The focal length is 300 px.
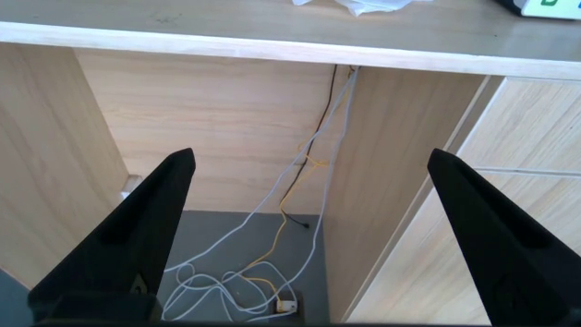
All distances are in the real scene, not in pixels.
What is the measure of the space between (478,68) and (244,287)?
1030 mm

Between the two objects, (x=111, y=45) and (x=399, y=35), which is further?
(x=399, y=35)

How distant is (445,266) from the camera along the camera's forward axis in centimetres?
58.2

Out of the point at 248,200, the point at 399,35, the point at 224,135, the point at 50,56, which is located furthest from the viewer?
the point at 248,200

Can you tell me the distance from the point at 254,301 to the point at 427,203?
0.824 meters

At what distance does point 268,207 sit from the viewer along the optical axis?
1276 millimetres

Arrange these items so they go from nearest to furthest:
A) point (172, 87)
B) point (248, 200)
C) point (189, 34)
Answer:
1. point (189, 34)
2. point (172, 87)
3. point (248, 200)

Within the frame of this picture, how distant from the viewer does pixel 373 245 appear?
0.652m

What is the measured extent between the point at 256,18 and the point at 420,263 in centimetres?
50.5

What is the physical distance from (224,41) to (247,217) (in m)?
1.067

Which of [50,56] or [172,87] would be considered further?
[172,87]

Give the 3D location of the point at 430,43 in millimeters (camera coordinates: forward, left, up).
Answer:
(297, -134, 114)

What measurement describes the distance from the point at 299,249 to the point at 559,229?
842mm

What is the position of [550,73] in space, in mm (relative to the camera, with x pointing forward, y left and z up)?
(291, -244, 84)

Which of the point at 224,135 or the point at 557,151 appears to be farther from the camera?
the point at 224,135

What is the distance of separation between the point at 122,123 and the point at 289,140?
21.07 inches

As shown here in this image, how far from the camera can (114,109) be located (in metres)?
0.954

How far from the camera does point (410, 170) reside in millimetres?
501

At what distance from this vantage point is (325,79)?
866 millimetres

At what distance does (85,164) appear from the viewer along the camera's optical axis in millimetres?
896

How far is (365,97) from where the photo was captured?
2.504 ft

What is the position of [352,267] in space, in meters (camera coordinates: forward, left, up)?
(0.813, -0.164, -0.276)

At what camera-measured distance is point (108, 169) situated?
1.016 m
